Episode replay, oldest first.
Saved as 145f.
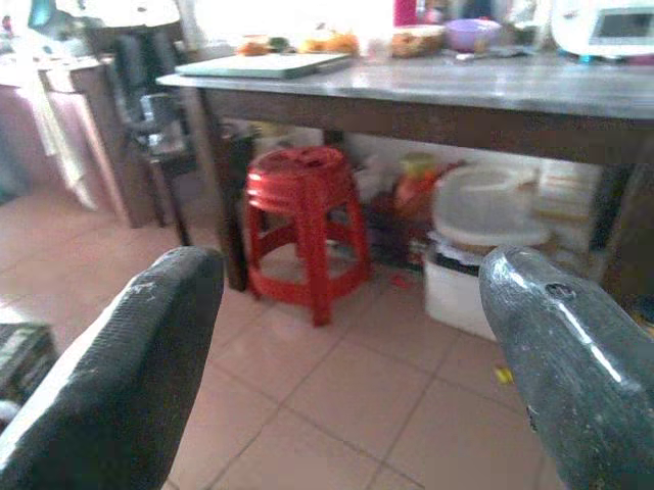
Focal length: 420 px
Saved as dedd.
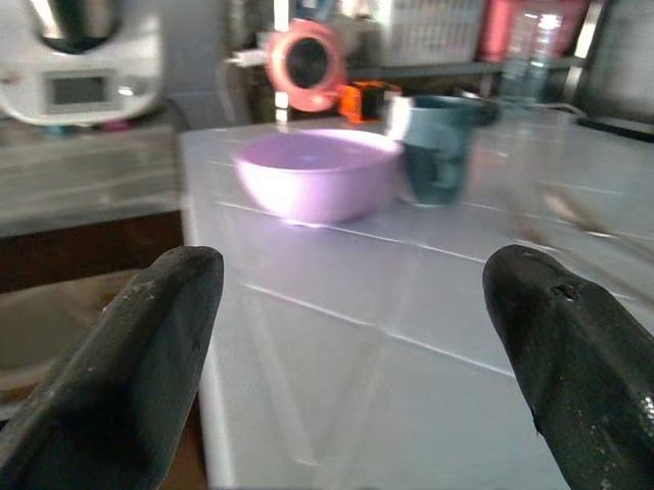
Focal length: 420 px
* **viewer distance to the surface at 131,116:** 75 cm
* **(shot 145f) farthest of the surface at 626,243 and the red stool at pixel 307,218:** The red stool at pixel 307,218
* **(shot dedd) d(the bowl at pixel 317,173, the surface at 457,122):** 14 cm
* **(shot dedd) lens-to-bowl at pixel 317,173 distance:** 32 cm
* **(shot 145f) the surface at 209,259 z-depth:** 9 cm
